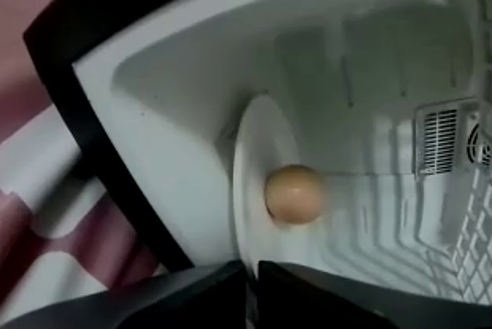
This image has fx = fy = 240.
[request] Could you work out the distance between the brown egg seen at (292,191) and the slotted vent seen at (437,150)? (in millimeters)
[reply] The distance is about 236 mm.
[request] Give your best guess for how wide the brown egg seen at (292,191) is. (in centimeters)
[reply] 3.4 cm wide.
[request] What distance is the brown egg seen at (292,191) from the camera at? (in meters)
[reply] 0.136 m, roughly.
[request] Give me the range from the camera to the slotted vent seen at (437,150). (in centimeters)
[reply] I'd say 25.2 cm.
